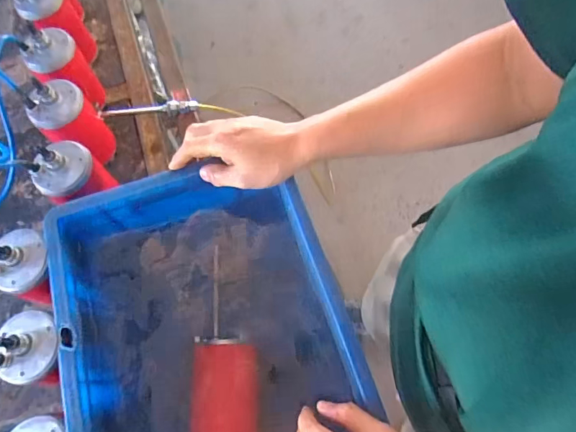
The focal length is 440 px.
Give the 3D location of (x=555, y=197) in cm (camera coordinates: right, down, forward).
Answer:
(15.2, -1.2, 26.1)

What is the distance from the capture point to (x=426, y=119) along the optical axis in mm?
439

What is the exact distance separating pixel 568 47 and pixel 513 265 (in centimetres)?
16.5

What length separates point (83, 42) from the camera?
74.7cm

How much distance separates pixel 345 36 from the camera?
1.72m

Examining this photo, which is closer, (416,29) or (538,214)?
(538,214)

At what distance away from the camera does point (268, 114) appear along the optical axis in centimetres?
149.6

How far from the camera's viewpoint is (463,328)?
358 mm

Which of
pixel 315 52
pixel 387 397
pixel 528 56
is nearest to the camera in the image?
pixel 528 56

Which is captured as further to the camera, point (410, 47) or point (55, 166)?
point (410, 47)

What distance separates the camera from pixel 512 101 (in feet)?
1.35

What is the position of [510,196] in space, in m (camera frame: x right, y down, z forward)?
(0.149, -0.015, 0.307)

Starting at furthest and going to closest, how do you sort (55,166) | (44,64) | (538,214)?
1. (44,64)
2. (55,166)
3. (538,214)

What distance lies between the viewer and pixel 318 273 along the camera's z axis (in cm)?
48.6

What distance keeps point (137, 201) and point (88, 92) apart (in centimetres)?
27.2

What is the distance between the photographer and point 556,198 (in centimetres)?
26.1

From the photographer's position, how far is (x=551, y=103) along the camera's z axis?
16.05 inches

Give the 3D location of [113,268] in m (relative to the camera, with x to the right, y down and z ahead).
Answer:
(-0.232, 0.068, 0.571)

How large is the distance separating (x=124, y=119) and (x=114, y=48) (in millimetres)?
154

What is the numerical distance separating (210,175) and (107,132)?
270 millimetres

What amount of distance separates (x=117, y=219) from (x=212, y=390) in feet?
0.79

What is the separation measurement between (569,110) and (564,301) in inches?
4.26

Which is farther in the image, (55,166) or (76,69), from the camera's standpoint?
(76,69)
